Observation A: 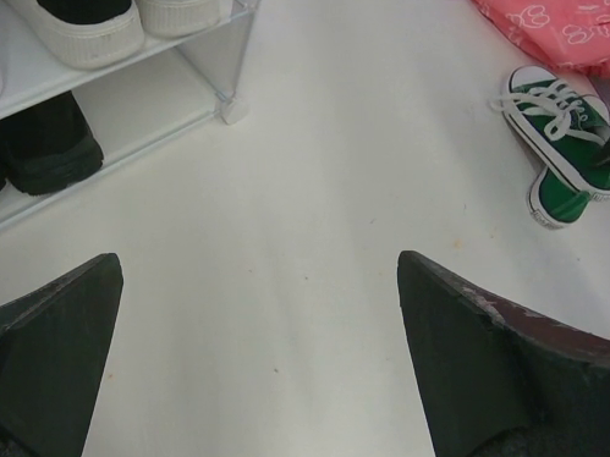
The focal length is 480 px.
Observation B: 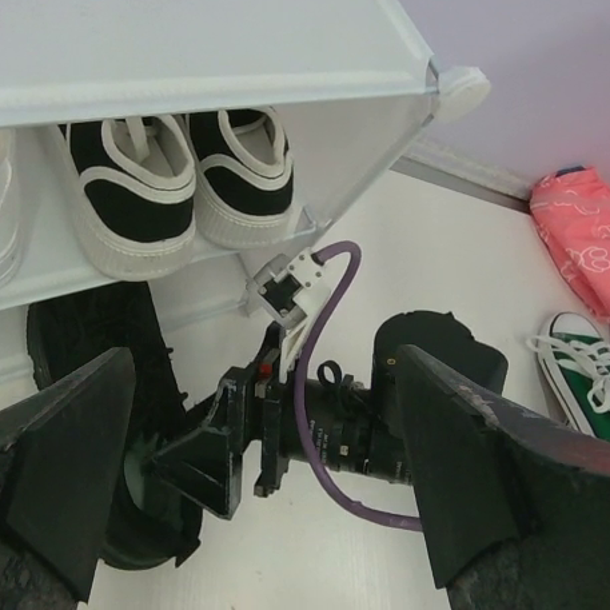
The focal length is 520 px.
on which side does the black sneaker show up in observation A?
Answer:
left
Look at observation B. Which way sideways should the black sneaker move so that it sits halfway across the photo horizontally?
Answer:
right
